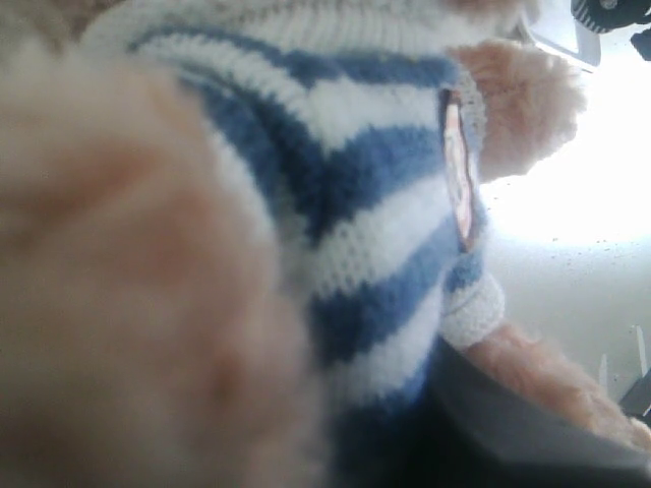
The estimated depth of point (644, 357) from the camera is 20.0in.
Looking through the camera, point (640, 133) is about 23.5in away.
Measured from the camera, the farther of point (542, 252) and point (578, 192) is point (578, 192).
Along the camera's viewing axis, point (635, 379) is 19.3in out.
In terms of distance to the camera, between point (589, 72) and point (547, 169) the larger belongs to point (589, 72).
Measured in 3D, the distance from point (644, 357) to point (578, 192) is 8.0in.
